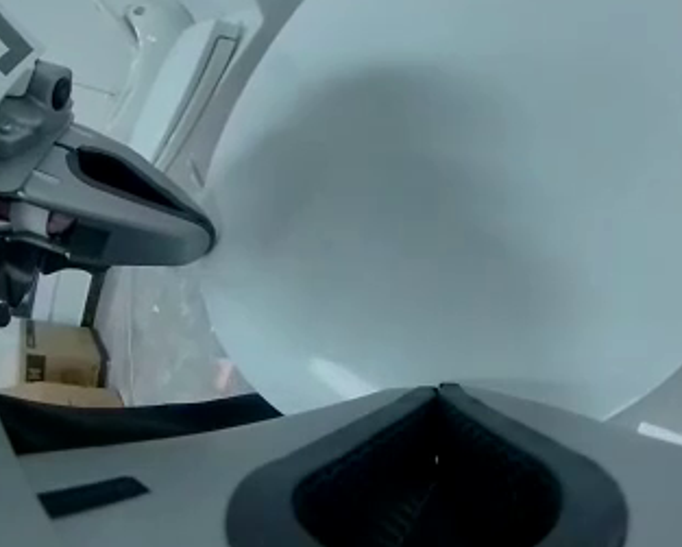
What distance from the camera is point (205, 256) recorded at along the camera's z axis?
0.674 ft

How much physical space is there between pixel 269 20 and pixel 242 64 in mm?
119

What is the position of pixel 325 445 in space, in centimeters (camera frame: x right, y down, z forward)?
(-0.5, 4.0, 7.6)

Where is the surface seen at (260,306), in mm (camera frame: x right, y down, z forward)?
(-42, 17, 177)

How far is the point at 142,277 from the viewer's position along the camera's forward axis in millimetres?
1761

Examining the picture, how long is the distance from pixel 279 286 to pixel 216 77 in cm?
68.6

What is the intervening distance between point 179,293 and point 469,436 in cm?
152.7

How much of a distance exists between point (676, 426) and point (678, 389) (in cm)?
6.6

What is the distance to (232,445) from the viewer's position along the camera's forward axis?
0.079m

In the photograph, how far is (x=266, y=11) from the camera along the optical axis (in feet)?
2.076

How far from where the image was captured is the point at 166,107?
2.250 ft

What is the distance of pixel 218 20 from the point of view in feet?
2.074

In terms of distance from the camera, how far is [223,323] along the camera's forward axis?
0.606 feet

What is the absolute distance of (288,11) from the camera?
659 millimetres

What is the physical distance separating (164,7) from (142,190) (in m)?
1.692

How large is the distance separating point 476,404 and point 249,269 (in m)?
0.135

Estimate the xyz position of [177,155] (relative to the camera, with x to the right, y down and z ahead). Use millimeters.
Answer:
(-367, -243, 697)

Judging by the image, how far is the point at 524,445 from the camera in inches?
2.48
